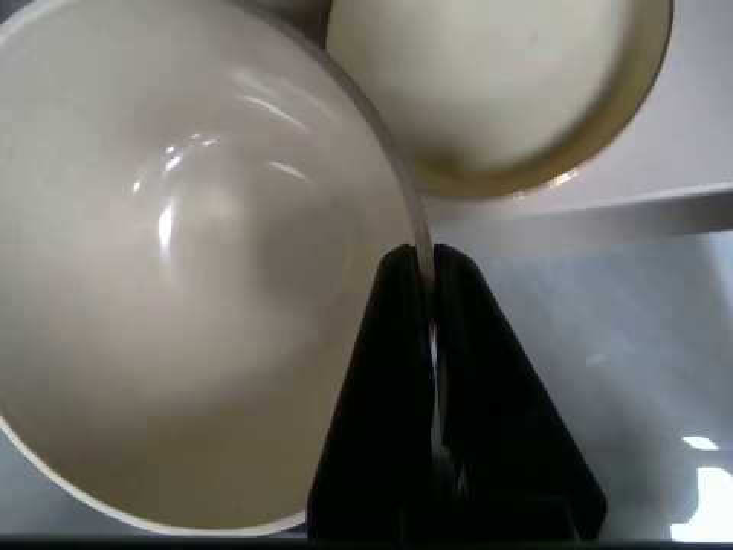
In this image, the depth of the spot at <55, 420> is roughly 16.3 cm.
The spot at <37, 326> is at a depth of 17.0 cm.
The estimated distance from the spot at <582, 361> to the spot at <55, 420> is 57.1 cm.
